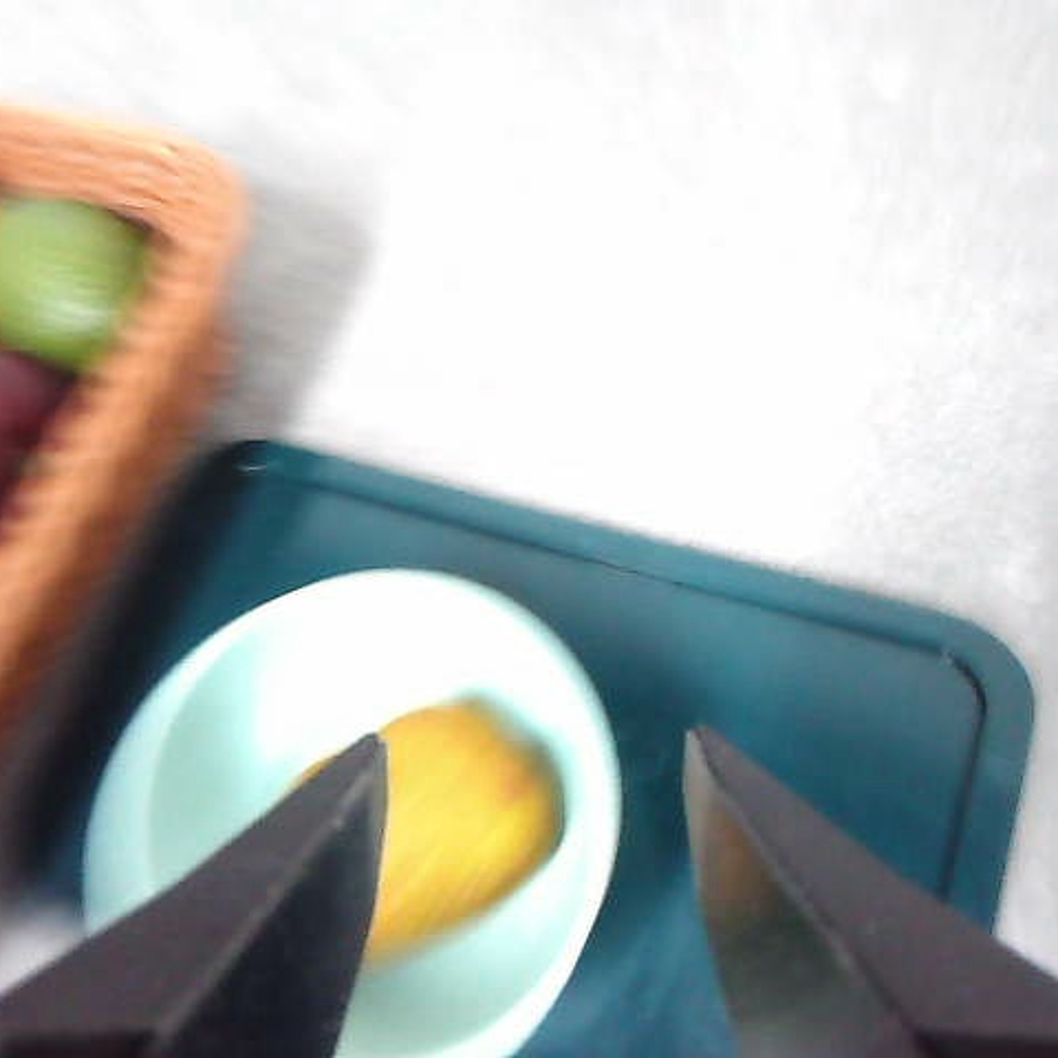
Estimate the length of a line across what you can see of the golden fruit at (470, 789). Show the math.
Actual span ≈ 5.5 cm
Opposite edges: (463, 923), (476, 698)
Span in the image = √((476 − 463)² + (923 − 698)²) = 225 px
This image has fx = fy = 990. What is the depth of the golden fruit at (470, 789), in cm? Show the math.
Distance from the camera = focal length × actual span ÷ span in the image = 990 × 5.5 ÷ 225 = 24.2 cm
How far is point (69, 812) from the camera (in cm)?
30.6
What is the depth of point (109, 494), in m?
0.297
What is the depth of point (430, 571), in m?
0.316
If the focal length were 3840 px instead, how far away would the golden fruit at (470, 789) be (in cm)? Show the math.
Distance from the camera = focal length × actual span ÷ span in the image = 3840 × 5.5 ÷ 225 = 93.9 cm
